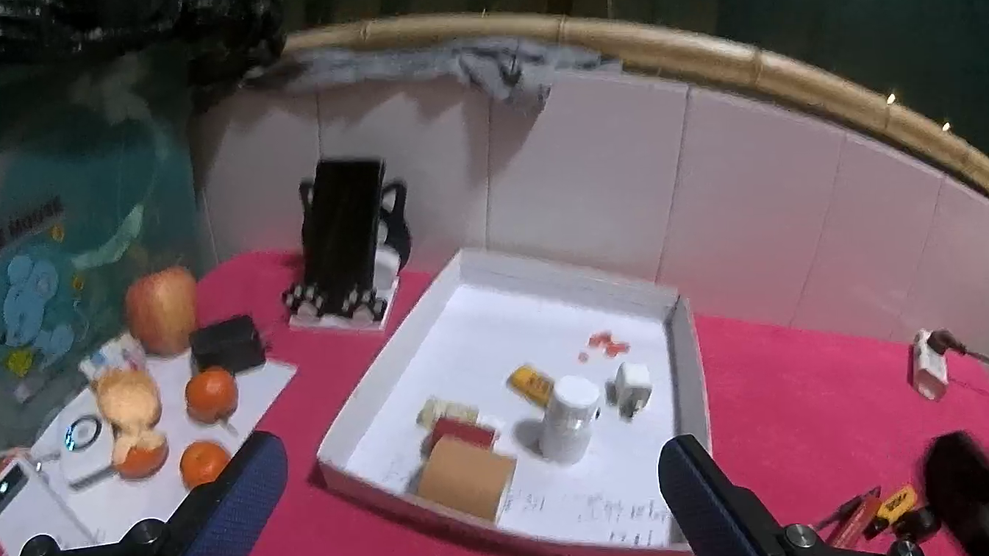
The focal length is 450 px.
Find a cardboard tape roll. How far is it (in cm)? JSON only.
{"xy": [467, 476], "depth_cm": 24.9}
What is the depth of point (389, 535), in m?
0.262
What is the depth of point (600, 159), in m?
0.427
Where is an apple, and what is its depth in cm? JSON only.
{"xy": [160, 309], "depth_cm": 35.3}
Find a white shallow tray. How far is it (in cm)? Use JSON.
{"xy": [493, 321], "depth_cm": 46.0}
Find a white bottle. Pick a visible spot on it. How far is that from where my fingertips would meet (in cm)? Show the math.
Where the fingertips would meet: pixel (470, 434), depth ~ 13.1 cm
White bottle: pixel (570, 416), depth ~ 28.7 cm
Ahead = object depth - fingertip depth = 28.7 - 13.1 = 15.6 cm
Right of the fingertips ~ 6.5 cm
Down from the fingertips ~ 3.1 cm
Straight-line distance = sqrt(ahead**2 + right**2 + down**2) = sqrt(15.6**2 + 6.5**2 + 3.1**2) = 17.2 cm
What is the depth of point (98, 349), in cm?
34.1
